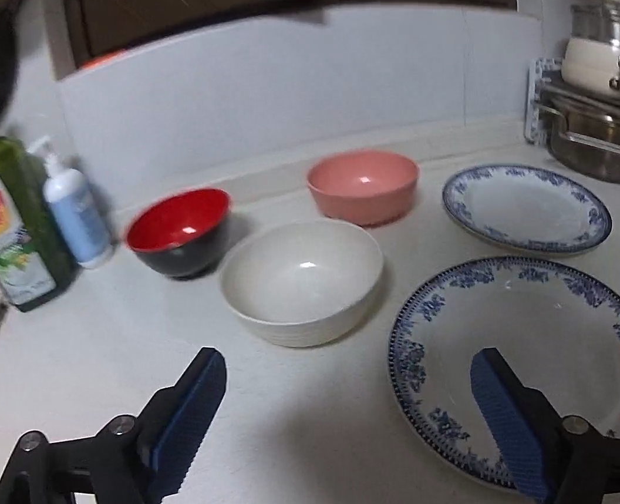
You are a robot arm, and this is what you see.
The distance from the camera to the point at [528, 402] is 3in.
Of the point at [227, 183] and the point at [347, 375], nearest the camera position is the point at [347, 375].
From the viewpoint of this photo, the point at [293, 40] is 16in away.
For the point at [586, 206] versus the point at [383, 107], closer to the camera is the point at [586, 206].
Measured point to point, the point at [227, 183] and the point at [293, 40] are 8in apart.
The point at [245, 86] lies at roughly 17in from the camera.
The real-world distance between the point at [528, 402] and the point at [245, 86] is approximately 18in.
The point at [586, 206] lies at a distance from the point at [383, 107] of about 12in.
